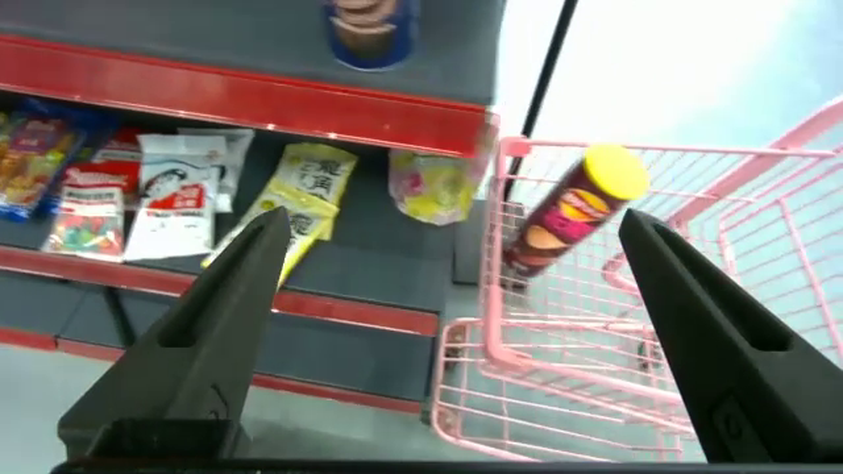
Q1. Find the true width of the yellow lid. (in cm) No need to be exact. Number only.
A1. 7

